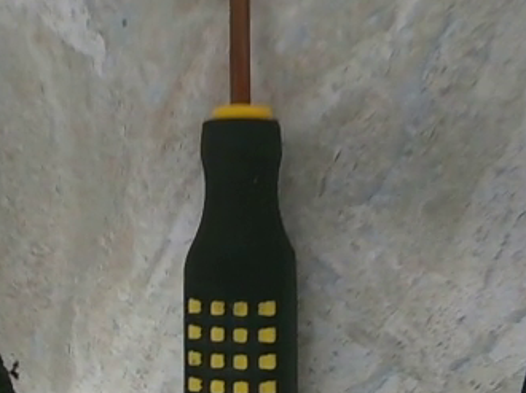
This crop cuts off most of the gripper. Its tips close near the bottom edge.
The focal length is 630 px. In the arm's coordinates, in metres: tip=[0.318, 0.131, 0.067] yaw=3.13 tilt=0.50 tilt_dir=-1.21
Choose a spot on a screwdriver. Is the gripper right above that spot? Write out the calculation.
Screwdriver: at (241, 323)
Where the gripper would land: (302, 317)
Gap right in the picture ≈ -0.011 m
Gap up in the picture ≈ 0.000 m
Picture right, in the arm's axes = (cos(yaw), sin(yaw)) = (cos(3.13), sin(3.13)) = (-1.000, 0.012)
Picture up, in the arm's axes = (-sin(yaw), cos(yaw)) = (-0.012, -1.000)
Move = gap right × picture right + gap up × picture up = -0.011 × (-1.000, 0.012) + 0.000 × (-0.012, -1.000) = (0.011, 0.000) m
Goal = tip + move = (0.318, 0.131) + (0.011, 0.000) = (0.329, 0.131) m
Length of the move = √(0.011² + 0.000²) = 0.011 m
Lined up (within 0.02 m)? 0.011 < 0.02, so yes
